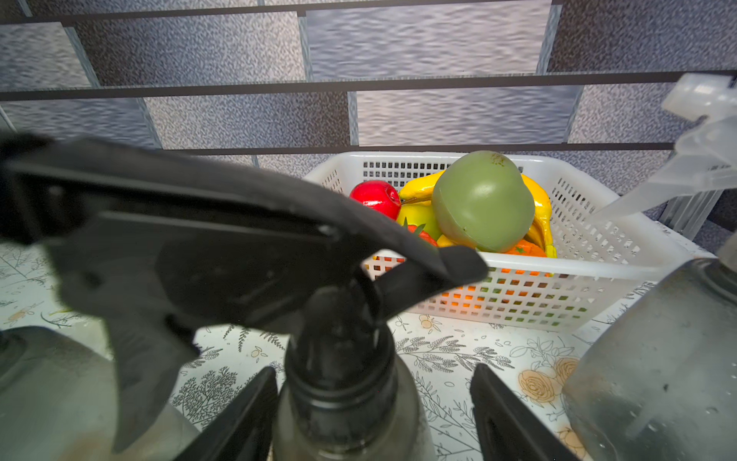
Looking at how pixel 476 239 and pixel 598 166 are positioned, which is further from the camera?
pixel 598 166

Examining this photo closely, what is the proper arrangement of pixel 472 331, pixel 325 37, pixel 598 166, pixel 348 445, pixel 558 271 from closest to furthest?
pixel 348 445, pixel 558 271, pixel 472 331, pixel 325 37, pixel 598 166

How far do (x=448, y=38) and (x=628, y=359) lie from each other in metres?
0.41

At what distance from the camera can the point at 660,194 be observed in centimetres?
12.8

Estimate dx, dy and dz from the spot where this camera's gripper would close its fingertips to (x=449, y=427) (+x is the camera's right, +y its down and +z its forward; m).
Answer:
(0.058, 0.087, 0.100)

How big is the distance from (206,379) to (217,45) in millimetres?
433

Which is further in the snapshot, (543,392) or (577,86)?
(577,86)

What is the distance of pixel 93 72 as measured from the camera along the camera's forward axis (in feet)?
1.37

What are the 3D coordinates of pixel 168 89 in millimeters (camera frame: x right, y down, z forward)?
(-338, -221, 427)

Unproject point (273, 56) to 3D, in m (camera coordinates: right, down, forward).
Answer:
(-0.152, -0.254, 0.399)

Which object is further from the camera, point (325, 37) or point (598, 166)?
point (598, 166)

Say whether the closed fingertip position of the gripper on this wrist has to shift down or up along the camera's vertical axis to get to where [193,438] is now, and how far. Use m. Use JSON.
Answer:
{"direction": "down", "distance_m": 0.070}

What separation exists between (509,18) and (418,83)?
0.470 ft

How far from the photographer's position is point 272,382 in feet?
0.29

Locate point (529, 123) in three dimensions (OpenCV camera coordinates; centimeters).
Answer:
(25.9, -16.8, 42.6)

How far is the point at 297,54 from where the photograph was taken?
1.299 feet

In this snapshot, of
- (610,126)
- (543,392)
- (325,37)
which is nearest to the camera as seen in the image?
(543,392)

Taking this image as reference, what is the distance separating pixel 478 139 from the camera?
0.44 m

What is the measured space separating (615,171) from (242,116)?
65.6 centimetres

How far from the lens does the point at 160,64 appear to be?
41.0 cm

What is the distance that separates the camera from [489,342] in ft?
0.84

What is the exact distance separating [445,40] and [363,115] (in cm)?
15.5

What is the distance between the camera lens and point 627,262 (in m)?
0.22

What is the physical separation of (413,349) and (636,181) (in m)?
0.52

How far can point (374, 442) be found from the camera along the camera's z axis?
66 mm

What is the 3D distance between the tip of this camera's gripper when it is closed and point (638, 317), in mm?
157

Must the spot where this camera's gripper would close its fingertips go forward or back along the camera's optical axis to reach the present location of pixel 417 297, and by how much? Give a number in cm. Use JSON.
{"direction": "back", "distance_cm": 3.8}
